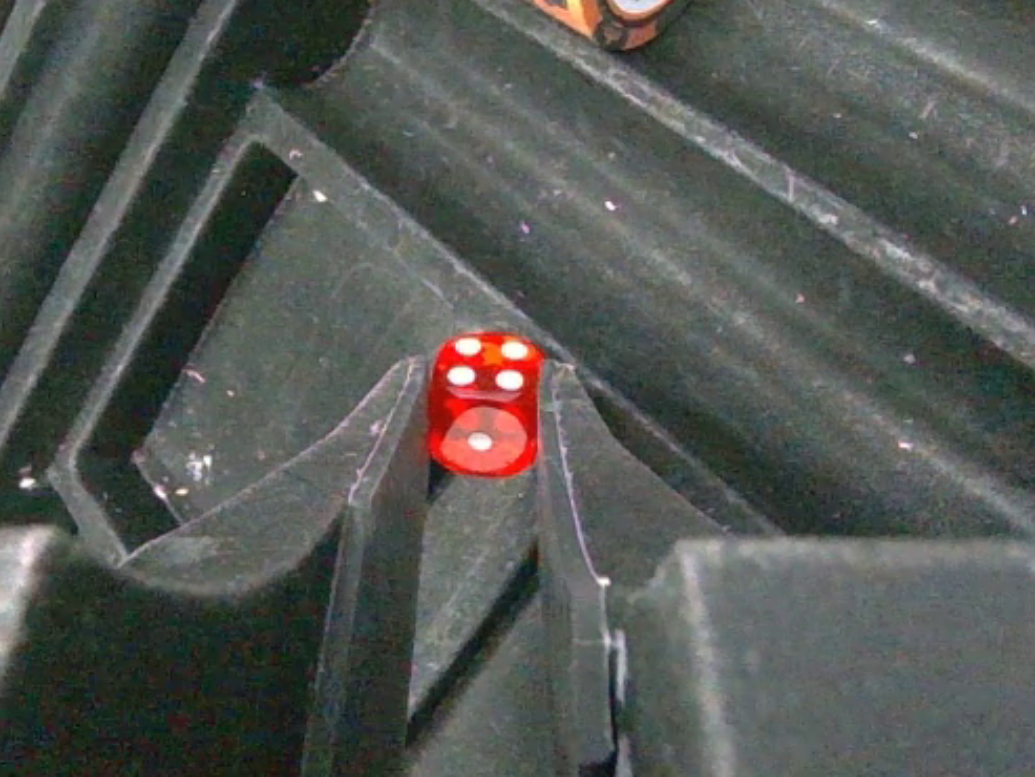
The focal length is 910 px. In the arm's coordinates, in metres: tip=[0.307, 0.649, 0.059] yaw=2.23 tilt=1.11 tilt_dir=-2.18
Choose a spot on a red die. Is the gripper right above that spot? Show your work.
Red die: pixel (486, 362)
Where the gripper would land: (483, 383)
Offset right in the image ≈ 0.001 m
Offset up in the image ≈ 0.003 m
Image right, in the arm's axes = (cos(yaw), sin(yaw)) = (cos(2.23), sin(2.23)) = (-0.612, 0.790)
Image up, in the arm's axes = (-sin(yaw), cos(yaw)) = (-0.790, -0.612)
Move = offset right × image right + offset up × image up = 0.001 × (-0.612, 0.790) + 0.003 × (-0.790, -0.612) = (-0.003, -0.001) m
Target = tip + move = (0.307, 0.649) + (-0.003, -0.001) = (0.304, 0.648) m
Length of the move = √((-0.003)² + (-0.001)²) = 0.003 m
Lined up (within 0.02 m)? 0.003 < 0.02, so yes
